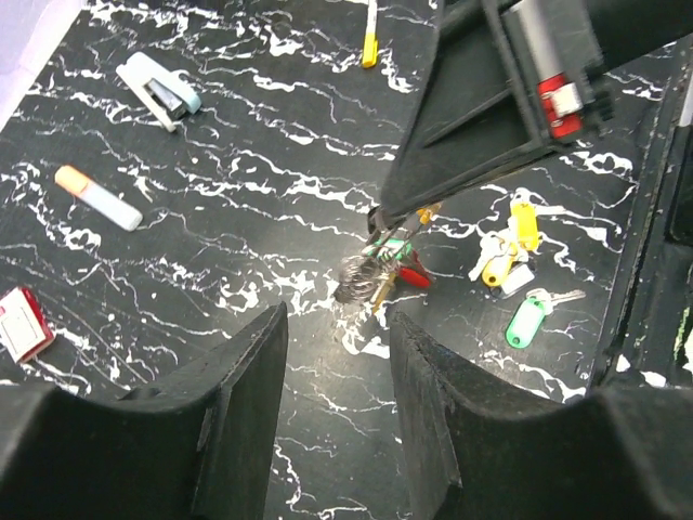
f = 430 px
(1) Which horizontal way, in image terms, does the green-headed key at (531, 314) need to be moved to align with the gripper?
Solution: left
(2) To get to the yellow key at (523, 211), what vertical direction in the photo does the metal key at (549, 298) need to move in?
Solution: up
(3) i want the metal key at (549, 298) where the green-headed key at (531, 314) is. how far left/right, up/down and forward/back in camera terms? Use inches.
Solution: 0.8 left; 0.6 down; 0.2 back
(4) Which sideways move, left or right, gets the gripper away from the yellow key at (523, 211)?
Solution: left
